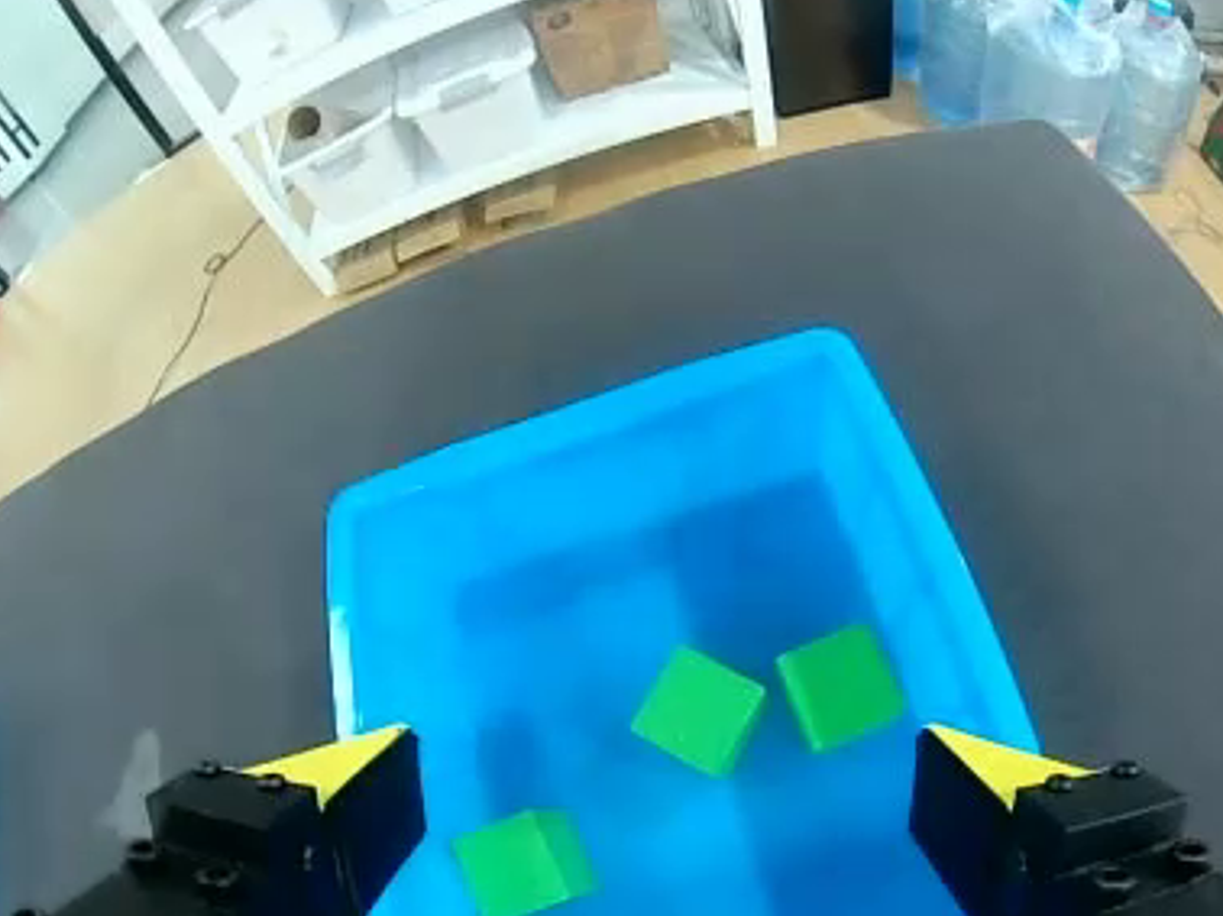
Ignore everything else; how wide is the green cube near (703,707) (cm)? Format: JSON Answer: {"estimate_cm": 3.2}
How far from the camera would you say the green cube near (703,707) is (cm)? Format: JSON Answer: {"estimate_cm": 19.0}
